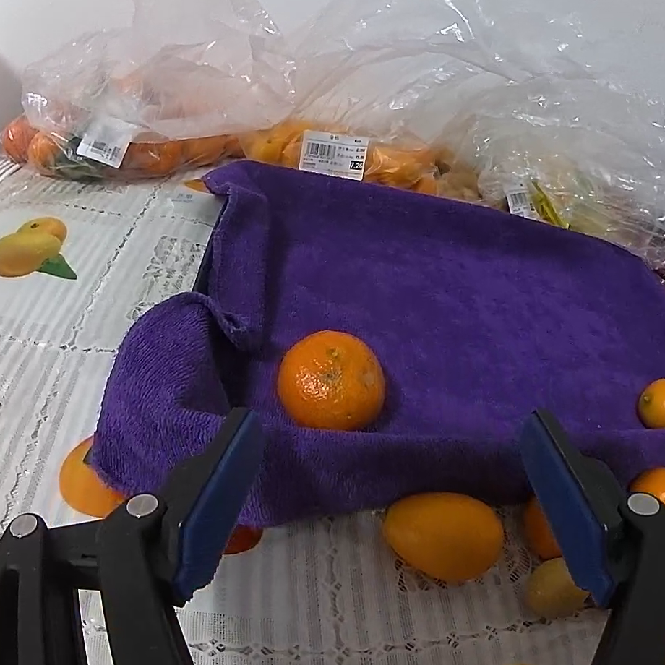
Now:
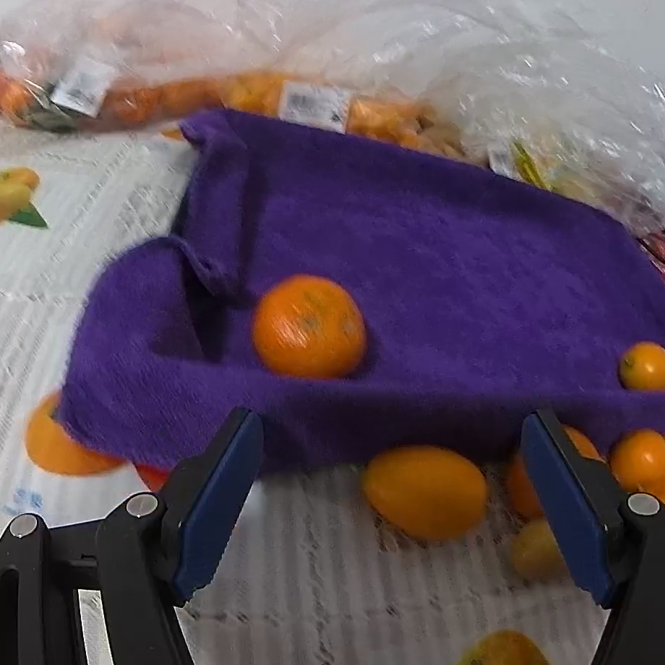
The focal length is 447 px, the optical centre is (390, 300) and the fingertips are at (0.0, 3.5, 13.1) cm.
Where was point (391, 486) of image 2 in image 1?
[409, 529]
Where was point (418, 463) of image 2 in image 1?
[435, 507]
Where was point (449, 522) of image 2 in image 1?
[466, 563]
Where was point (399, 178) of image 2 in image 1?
[418, 225]
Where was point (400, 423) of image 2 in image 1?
[419, 470]
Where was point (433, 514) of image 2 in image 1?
[450, 555]
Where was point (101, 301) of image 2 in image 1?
[130, 354]
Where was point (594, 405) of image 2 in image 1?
[614, 444]
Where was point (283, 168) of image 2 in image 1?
[304, 219]
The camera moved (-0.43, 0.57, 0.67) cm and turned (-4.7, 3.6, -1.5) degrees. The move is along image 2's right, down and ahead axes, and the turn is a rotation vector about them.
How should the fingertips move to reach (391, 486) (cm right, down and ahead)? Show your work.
In image 1: (409, 529)
Lens distortion: too large to triangulate
Depth ≈ 13.3 cm
Right of the camera ≈ 0.0 cm
Down from the camera ≈ 5.9 cm
Offset = (right, down, depth) − fingertips = (0.0, 5.9, 13.3) − (0.0, 3.5, 13.1) = (0.0, 2.4, 0.2) cm
Would the fingertips close on that exact spot? no
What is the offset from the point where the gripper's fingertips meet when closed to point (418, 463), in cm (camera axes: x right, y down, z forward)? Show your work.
In image 1: (435, 507)
Lens distortion: too large to triangulate
Depth ≈ 13.7 cm
Right of the camera ≈ 0.9 cm
Down from the camera ≈ 5.3 cm
Offset = (right, down, depth) − fingertips = (0.9, 5.3, 13.7) − (0.0, 3.5, 13.1) = (0.9, 1.8, 0.6) cm
Would the fingertips close on that exact spot? no
